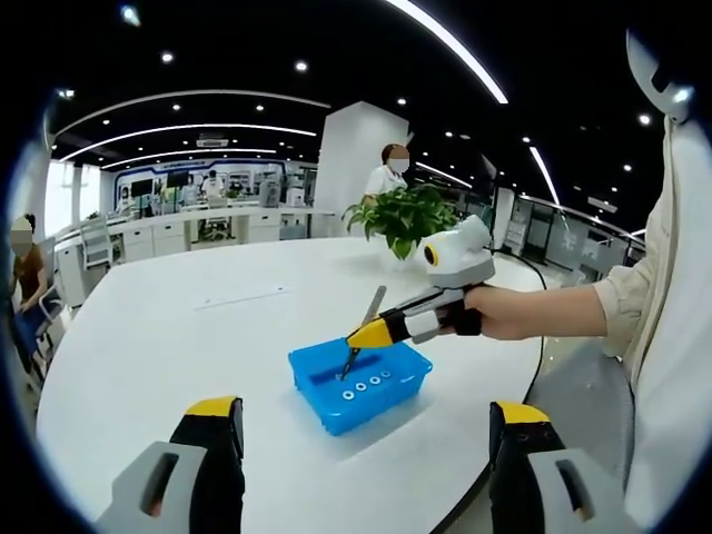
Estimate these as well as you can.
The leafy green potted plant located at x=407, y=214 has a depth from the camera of 71.9 cm.
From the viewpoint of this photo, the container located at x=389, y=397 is 27.1 cm away.
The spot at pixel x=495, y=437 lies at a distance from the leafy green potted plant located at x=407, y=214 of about 71.2 cm.
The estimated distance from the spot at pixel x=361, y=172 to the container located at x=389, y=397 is 288.8 cm.
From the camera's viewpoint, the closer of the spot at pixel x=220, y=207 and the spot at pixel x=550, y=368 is the spot at pixel x=550, y=368.
